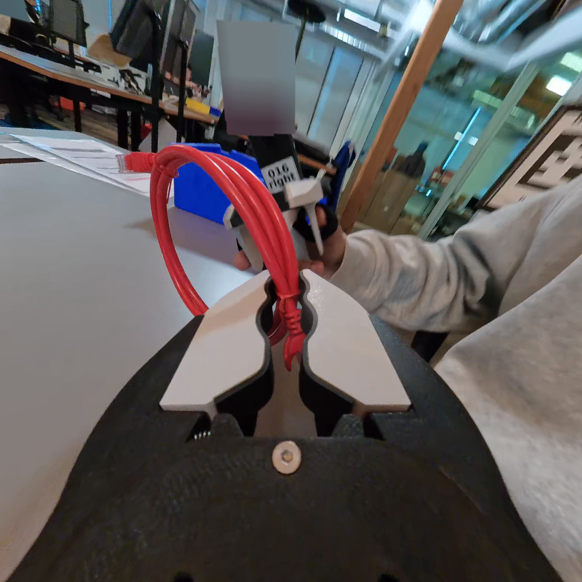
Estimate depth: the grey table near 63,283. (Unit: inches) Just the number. 9.0
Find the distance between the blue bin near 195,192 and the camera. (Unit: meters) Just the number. 0.435
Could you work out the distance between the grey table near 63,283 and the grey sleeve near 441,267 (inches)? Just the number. 17.6
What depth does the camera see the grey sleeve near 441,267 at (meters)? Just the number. 0.353
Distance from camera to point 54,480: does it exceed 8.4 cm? yes
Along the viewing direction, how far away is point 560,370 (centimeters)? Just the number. 20.3
